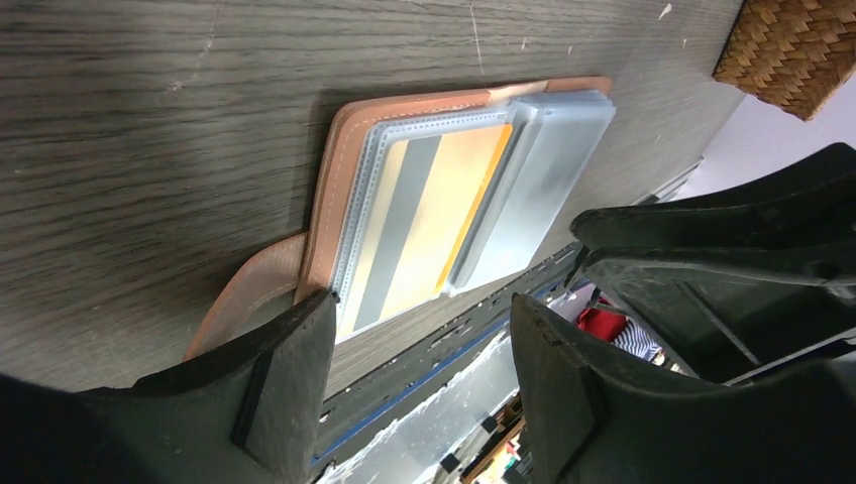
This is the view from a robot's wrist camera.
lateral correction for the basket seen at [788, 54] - right
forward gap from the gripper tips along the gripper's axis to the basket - 20.7 centimetres
